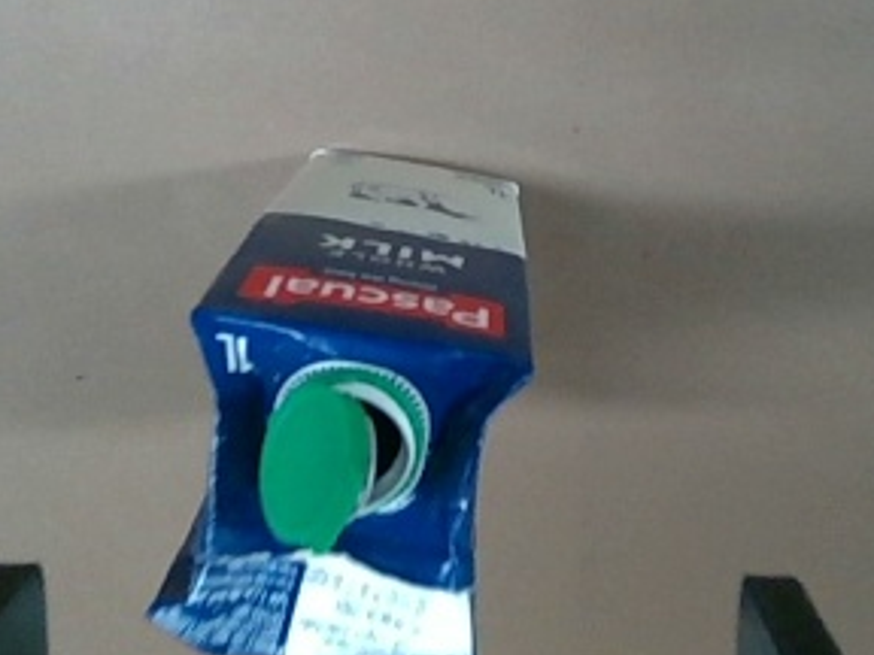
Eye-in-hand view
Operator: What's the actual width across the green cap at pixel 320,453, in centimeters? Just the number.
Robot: 2.2
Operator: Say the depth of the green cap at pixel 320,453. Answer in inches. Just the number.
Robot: 8.9
